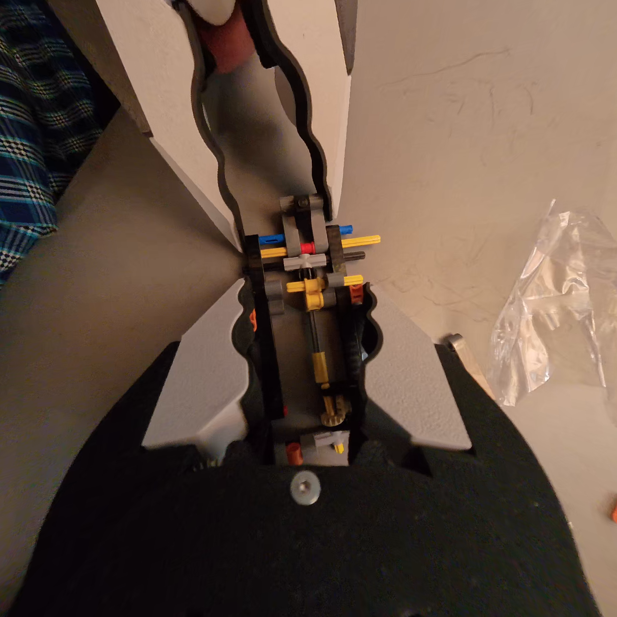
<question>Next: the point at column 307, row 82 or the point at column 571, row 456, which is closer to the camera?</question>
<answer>the point at column 307, row 82</answer>
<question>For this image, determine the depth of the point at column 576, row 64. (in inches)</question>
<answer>about 6.9 inches</answer>
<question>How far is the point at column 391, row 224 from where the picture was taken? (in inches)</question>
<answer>about 6.3 inches</answer>
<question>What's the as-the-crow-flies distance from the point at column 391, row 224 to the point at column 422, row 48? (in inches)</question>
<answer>about 4.9 inches</answer>
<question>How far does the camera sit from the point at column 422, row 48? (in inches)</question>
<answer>about 6.8 inches</answer>
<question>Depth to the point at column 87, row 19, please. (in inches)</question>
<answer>about 3.2 inches</answer>
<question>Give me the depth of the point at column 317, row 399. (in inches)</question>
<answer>about 5.8 inches</answer>
